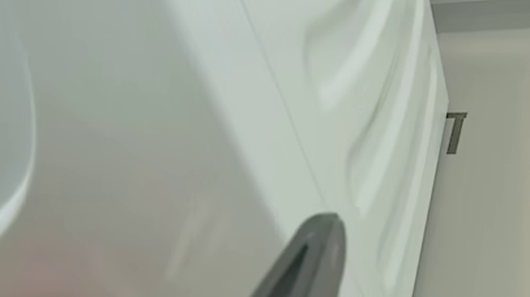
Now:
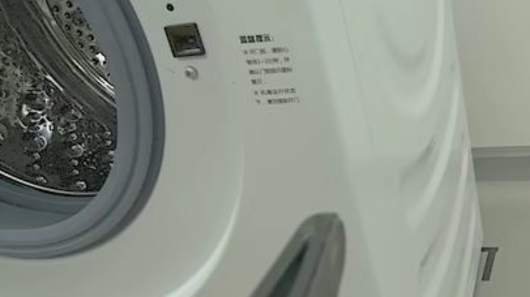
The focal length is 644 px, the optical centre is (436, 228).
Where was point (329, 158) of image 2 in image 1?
[147, 11]
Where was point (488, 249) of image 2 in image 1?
[455, 115]
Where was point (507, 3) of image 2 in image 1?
out of view
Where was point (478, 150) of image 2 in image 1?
out of view
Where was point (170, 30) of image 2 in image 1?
out of view
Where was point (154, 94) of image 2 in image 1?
out of view
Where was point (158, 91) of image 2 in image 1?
out of view
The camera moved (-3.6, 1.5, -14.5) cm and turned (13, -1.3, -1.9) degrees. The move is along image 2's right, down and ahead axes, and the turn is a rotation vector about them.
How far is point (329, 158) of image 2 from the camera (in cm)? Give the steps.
In image 1: (147, 11)
Lens distortion: small
Corrected for the turn = (147, 11) rotated by (-13, 1.3, 1.9) degrees = (183, 157)
Shift in x = 183 − 329 = -146 px
Pixels from centre = 183 − 436 = -253 px
Depth = (focal length × move right − pixels from centre × move ahead) ÷ shift = (644 × (-3.6) − (-253) × (-14.5)) ÷ (-146) = (-2318.4 − 3668.5) ÷ (-146) = -5986.9 ÷ (-146) = 41.0 cm
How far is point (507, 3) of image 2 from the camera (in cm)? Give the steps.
In image 1: out of view, so can't triangulate
Depth ≈ 95.8 cm
